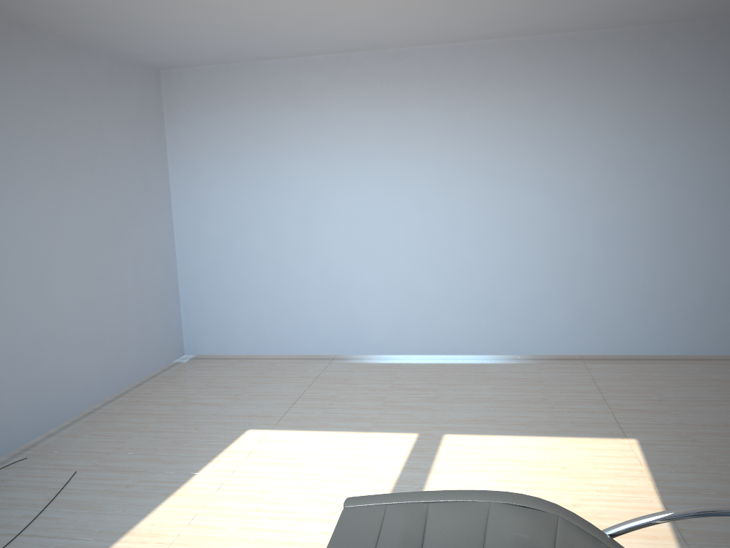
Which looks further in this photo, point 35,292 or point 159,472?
point 35,292

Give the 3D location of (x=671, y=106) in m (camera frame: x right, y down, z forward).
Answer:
(2.65, -1.44, 5.46)

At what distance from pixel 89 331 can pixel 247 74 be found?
111 inches

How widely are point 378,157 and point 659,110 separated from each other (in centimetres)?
249

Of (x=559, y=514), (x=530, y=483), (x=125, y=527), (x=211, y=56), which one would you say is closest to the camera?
(x=559, y=514)

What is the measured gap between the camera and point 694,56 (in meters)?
5.38

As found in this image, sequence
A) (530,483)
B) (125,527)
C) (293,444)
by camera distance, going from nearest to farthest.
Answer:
(125,527)
(530,483)
(293,444)

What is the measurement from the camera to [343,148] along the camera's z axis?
238 inches

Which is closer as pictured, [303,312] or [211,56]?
[211,56]

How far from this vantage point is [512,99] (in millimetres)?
5695

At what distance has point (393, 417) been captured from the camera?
181 inches

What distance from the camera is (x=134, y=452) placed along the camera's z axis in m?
4.20

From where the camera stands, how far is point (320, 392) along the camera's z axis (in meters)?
5.29

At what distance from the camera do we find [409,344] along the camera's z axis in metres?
6.17

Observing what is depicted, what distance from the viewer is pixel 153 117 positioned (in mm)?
6124

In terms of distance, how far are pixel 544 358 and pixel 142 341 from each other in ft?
12.3

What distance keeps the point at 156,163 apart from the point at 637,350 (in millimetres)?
4877

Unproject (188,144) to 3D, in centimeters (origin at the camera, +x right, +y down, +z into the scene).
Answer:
(-176, -129, 632)

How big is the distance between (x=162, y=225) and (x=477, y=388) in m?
3.42

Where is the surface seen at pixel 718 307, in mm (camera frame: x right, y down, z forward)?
(3140, 300, 5608)

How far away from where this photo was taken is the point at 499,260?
5.91 metres

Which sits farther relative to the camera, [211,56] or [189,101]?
[189,101]

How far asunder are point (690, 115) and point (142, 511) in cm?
521
